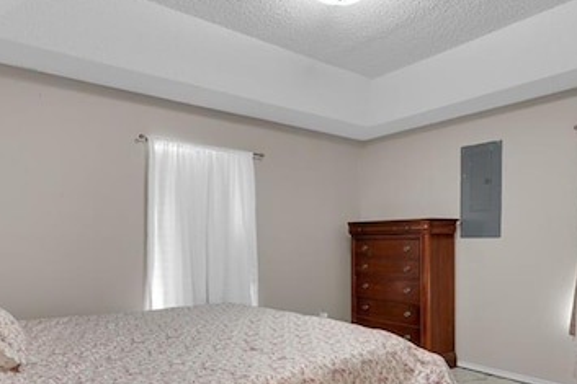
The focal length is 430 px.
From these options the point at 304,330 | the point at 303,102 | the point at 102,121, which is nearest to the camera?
the point at 304,330

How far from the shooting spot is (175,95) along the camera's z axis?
3415 mm

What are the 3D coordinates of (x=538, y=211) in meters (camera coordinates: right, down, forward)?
(1.97, 0.18, 3.50)

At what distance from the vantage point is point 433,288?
376cm

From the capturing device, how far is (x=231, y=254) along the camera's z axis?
3.74 metres

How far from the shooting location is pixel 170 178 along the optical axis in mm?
3449

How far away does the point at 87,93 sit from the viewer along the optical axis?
317cm

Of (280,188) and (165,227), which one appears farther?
(280,188)

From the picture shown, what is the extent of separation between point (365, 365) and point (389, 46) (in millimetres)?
2548

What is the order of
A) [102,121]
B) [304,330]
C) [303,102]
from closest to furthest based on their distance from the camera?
1. [304,330]
2. [102,121]
3. [303,102]

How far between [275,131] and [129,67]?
1635 mm

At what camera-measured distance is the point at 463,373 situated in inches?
145

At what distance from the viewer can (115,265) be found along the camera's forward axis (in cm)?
316

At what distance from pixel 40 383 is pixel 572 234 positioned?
3.55 m

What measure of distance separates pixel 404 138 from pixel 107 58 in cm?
291

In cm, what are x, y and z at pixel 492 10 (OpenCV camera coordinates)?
(131, -115, 302)

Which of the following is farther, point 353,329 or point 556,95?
point 556,95

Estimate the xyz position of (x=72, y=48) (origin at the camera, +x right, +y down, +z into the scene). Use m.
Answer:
(-1.32, -0.85, 2.71)

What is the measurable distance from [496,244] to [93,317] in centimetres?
321

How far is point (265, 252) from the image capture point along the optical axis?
160 inches

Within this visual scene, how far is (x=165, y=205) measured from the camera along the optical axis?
11.2 ft

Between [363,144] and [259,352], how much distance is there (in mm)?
3506

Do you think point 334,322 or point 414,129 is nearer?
point 334,322
